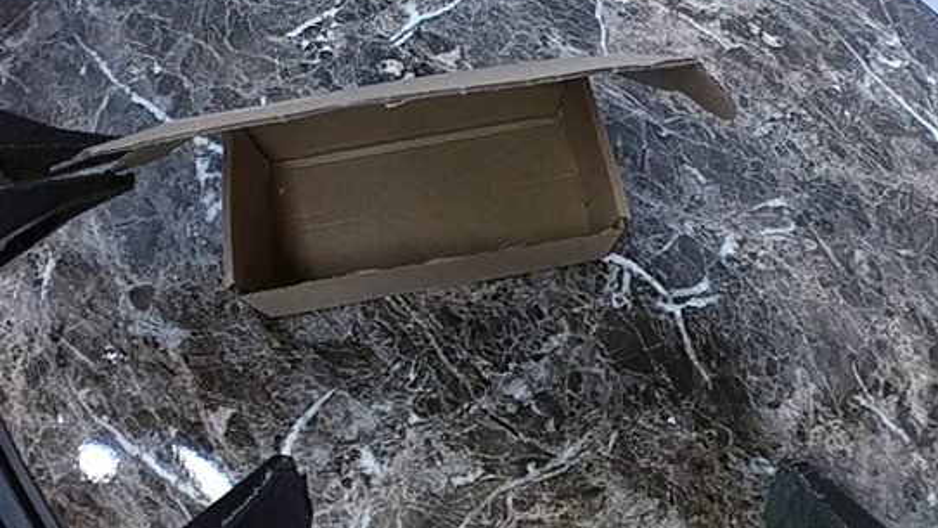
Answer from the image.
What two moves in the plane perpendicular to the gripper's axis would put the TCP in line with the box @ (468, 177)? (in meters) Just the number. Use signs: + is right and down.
[-0.039, 0.041]

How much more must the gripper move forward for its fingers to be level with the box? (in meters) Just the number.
0.231

